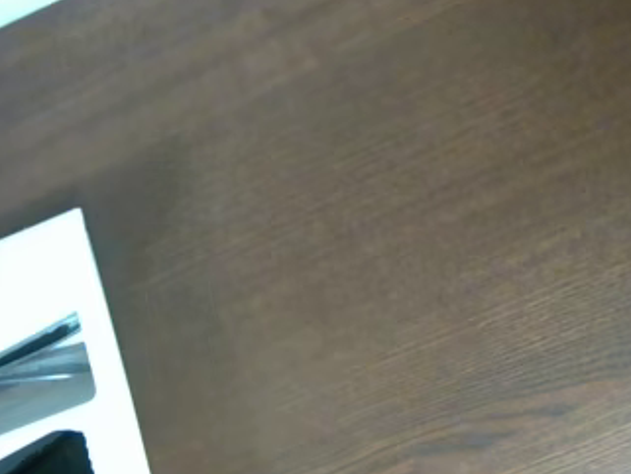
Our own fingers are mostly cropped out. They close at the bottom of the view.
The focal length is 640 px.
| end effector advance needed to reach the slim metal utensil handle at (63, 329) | 0.277 m |
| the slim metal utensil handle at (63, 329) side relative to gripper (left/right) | Left |
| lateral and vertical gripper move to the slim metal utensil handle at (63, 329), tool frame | 0.216 m to the left, 0.160 m down |
